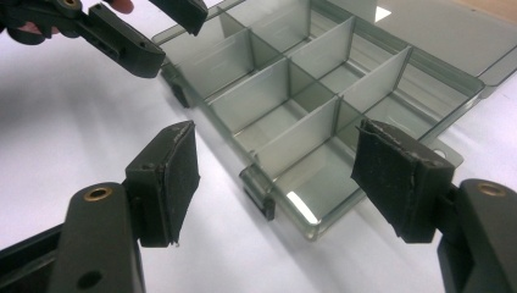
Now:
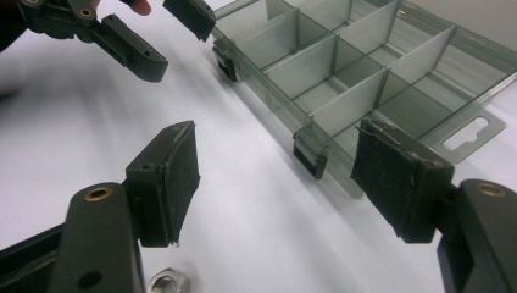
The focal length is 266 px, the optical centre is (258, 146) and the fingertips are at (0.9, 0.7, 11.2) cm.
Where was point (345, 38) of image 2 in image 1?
[297, 61]
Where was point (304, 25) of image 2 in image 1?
[257, 45]
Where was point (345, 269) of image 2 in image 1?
out of view
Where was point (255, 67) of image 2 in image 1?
[199, 97]
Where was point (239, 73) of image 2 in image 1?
[190, 100]
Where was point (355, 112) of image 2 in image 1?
[313, 140]
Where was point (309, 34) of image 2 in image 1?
[263, 54]
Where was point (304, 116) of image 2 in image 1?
[246, 156]
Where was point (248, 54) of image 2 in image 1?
[193, 81]
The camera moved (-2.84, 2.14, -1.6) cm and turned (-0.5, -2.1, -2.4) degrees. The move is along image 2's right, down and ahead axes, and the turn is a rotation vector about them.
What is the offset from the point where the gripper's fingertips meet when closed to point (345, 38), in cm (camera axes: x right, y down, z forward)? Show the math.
Match in image 1: (297, 61)
Lens distortion: small
Corrected for the turn = (297, 61) rotated by (0.5, 2.1, 2.4) degrees = (311, 60)
Shift in x = 311 - 345 = -34 px
Pixels from centre = 311 - 258 = 53 px
Depth = (focal length * move right - pixels from centre * move ahead) / shift = (266 * (-2.84) - 53 * (-1.6)) / (-34) = (-755.44 - (-84.8)) / (-34) = -670.64 / (-34) = 19.7 cm
Right of the camera = (x - centre x) * depth / focal length = (345 - 258) * 19.7 / 266 = 6.4 cm
Down from the camera = (y - centre y) * depth / focal length = (38 - 146) * 19.7 / 266 = -8.0 cm
Offset = (right, down, depth) - fingertips = (6.4, -8.0, 19.7) - (0.9, 0.7, 11.2) = (5.5, -8.7, 8.5) cm
If I closed now, would that point be between the fingertips? no
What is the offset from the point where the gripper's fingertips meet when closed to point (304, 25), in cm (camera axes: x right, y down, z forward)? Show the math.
Match in image 1: (257, 45)
Lens distortion: small
Corrected for the turn = (257, 45) rotated by (0.5, 2.1, 2.4) degrees = (271, 43)
Shift in x = 271 - 304 = -33 px
Pixels from centre = 271 - 258 = 13 px
Depth = (focal length * move right - pixels from centre * move ahead) / shift = (266 * (-2.84) - 13 * (-1.6)) / (-33) = (-755.44 - (-20.8)) / (-33) = -734.64 / (-33) = 22.3 cm
Right of the camera = (x - centre x) * depth / focal length = (304 - 258) * 22.3 / 266 = 3.9 cm
Down from the camera = (y - centre y) * depth / focal length = (25 - 146) * 22.3 / 266 = -10.1 cm
Offset = (right, down, depth) - fingertips = (3.9, -10.1, 22.3) - (0.9, 0.7, 11.2) = (3.0, -10.8, 11.1) cm
If I closed now, would that point be between the fingertips? no
